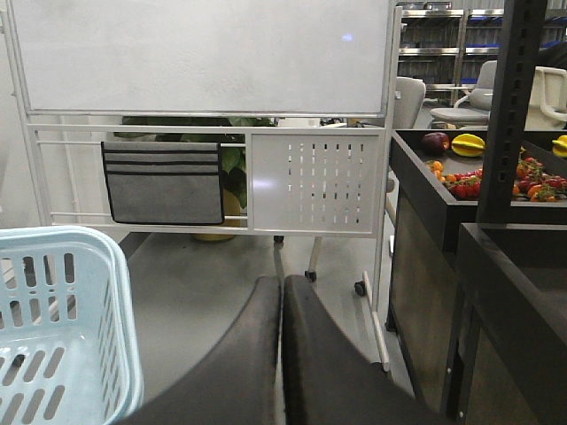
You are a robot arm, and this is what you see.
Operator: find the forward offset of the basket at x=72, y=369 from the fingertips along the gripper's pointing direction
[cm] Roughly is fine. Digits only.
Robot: 23
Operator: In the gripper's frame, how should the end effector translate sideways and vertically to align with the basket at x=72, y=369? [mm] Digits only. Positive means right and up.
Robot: (-196, -231)
